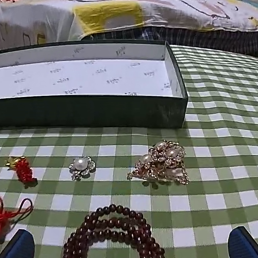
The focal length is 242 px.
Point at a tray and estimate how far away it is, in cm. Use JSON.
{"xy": [58, 115], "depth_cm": 23.1}
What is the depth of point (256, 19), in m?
1.01
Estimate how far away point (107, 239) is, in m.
0.15
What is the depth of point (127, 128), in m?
0.24
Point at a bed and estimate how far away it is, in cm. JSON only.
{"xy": [128, 7], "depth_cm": 58.5}
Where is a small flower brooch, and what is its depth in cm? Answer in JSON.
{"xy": [82, 167], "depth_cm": 19.3}
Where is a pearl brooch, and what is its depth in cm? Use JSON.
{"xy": [162, 162], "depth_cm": 19.3}
